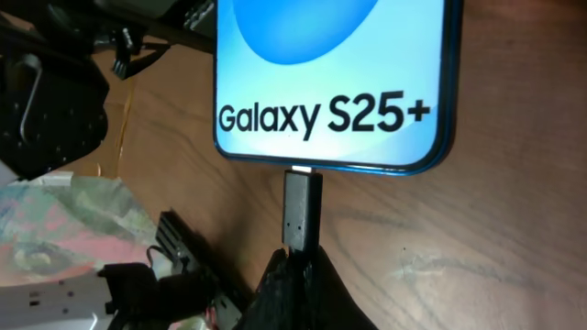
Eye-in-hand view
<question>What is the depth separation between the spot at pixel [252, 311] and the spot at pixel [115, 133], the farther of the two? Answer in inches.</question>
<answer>About 30.0 in.</answer>
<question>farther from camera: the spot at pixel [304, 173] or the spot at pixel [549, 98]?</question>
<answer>The spot at pixel [549, 98].</answer>
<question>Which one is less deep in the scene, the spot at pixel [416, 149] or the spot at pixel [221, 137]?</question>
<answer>The spot at pixel [416, 149].</answer>
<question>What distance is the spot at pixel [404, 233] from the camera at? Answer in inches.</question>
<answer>About 10.5 in.</answer>
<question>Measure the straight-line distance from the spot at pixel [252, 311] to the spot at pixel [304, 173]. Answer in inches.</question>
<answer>About 1.5 in.</answer>
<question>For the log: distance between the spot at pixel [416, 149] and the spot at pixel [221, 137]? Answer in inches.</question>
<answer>About 2.4 in.</answer>
